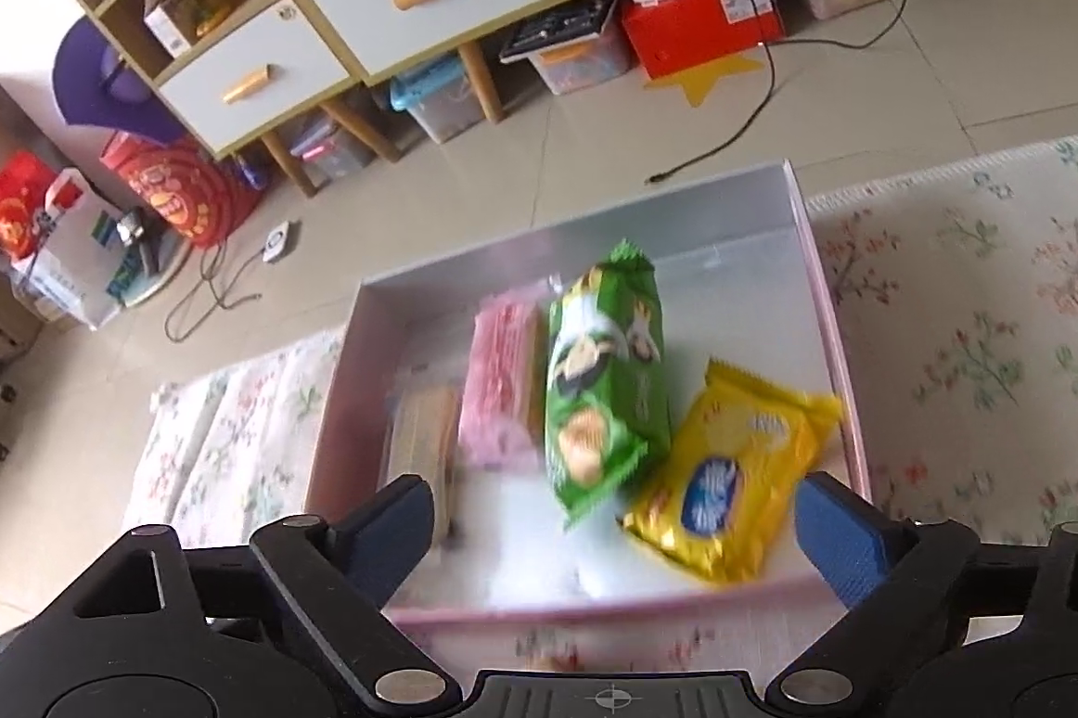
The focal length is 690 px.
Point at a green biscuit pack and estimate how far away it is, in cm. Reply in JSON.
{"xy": [606, 388], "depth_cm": 26.9}
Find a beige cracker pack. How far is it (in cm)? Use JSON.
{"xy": [420, 439], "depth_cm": 33.5}
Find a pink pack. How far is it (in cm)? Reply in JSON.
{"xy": [504, 392], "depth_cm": 31.9}
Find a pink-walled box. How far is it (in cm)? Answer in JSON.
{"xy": [828, 327], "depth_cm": 26.2}
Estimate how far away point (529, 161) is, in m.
1.058
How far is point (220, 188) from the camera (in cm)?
131.4
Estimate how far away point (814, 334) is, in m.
0.309
